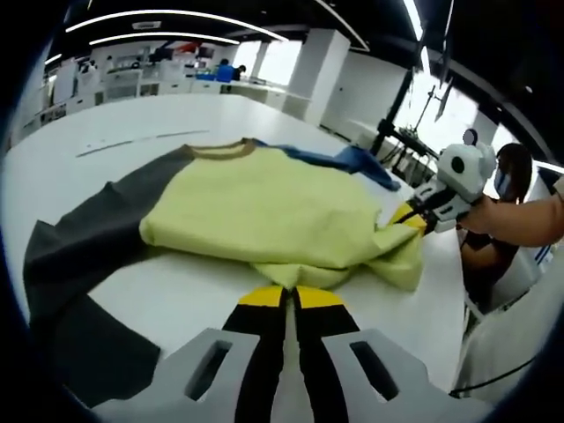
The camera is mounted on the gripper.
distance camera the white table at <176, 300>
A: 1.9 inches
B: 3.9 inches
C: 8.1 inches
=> B: 3.9 inches
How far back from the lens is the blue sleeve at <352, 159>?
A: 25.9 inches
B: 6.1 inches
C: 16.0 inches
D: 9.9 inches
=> C: 16.0 inches
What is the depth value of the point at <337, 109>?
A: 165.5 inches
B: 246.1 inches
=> A: 165.5 inches
